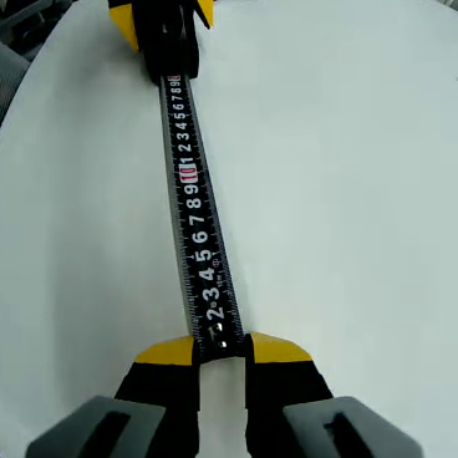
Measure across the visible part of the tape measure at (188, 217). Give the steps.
Actual size ≈ 2.4 cm
Opposite edges: (173, 221), (217, 211)
Apparent size = sqrt((217 - 173)^2 + (221 - 211)^2) = 45 px
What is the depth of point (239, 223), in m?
0.148
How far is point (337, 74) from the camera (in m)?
0.199
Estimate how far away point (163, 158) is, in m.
0.167
